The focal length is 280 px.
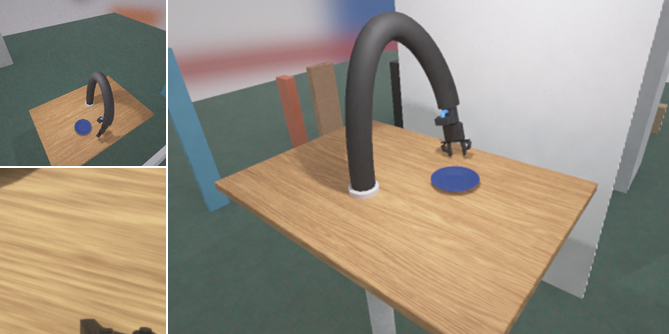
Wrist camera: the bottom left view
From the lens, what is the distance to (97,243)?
0.14m

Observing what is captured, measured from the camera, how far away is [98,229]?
0.14 metres

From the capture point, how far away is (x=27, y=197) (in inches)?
5.56

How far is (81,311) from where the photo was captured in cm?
13.7

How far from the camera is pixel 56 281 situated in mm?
139

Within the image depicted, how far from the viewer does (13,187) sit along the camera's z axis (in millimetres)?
142
